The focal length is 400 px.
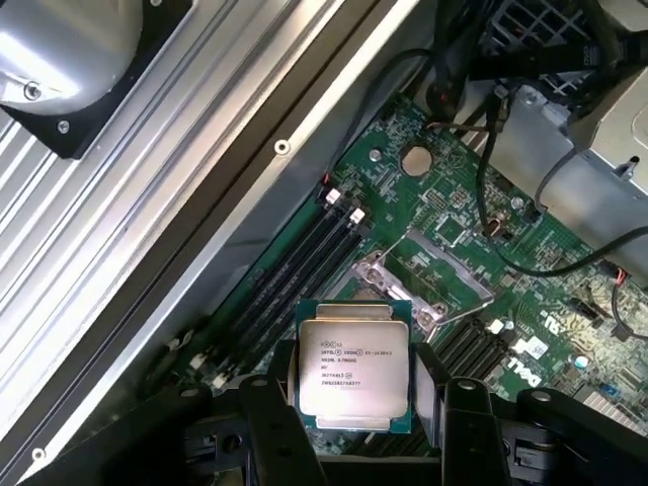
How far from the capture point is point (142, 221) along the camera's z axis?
1.037 feet

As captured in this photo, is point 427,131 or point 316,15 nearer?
point 427,131

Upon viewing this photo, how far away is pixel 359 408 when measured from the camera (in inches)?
5.37

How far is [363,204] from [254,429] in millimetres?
212

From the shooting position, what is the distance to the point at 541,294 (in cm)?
26.9

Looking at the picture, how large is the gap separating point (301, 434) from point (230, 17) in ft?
1.03

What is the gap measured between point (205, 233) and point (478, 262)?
20.2cm

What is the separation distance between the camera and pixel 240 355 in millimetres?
286

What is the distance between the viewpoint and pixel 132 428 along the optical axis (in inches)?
3.26

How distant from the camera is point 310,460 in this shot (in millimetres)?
70

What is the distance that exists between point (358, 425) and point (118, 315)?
0.295 feet

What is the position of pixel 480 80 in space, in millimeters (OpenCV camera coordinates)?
(112, -120, 283)

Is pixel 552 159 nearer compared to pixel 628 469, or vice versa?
pixel 628 469

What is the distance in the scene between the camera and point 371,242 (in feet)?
0.91

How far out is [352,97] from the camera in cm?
18.7

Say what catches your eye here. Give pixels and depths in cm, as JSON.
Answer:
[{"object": "socket", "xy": [419, 278], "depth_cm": 27.5}, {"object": "cpu", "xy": [353, 368], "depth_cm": 13.8}]

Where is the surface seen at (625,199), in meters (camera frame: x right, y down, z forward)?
(0.212, -0.033, 0.276)

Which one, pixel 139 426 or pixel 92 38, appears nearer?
pixel 139 426
